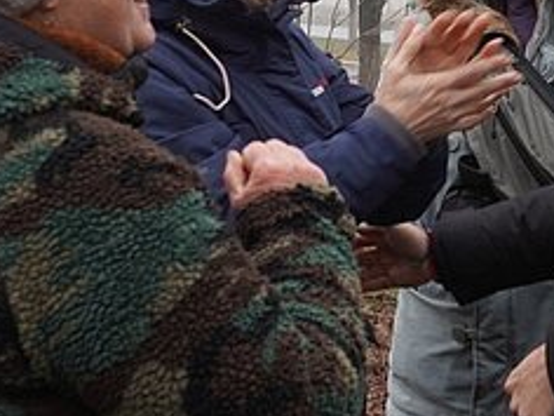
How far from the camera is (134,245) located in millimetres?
1329

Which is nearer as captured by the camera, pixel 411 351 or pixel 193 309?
pixel 193 309

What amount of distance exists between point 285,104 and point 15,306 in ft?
3.61

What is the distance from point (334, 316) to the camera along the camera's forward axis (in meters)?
1.47

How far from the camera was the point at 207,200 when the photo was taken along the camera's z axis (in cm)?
141

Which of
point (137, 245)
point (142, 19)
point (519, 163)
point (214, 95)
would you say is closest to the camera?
point (137, 245)

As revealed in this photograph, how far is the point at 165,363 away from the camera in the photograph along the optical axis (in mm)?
1337

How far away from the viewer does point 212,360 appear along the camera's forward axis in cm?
135

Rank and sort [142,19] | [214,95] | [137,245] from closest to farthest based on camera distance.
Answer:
[137,245]
[142,19]
[214,95]

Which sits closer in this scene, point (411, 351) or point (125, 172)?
point (125, 172)

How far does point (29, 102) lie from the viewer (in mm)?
1358

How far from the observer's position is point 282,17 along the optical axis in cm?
241

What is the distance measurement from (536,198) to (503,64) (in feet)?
1.14

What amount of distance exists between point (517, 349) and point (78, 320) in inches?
69.9

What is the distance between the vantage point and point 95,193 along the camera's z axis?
1333mm

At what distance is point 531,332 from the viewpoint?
290 cm

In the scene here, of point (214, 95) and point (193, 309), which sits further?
point (214, 95)

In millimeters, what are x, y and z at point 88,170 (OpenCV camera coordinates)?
(-196, -41, 1339)

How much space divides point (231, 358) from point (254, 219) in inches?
8.9

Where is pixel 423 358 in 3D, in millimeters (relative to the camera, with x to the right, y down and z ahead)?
(353, 356, 3001)

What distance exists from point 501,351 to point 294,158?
1461 millimetres

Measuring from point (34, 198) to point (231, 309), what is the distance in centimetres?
24

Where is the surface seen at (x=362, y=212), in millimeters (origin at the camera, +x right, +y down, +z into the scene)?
(144, 7, 2079)
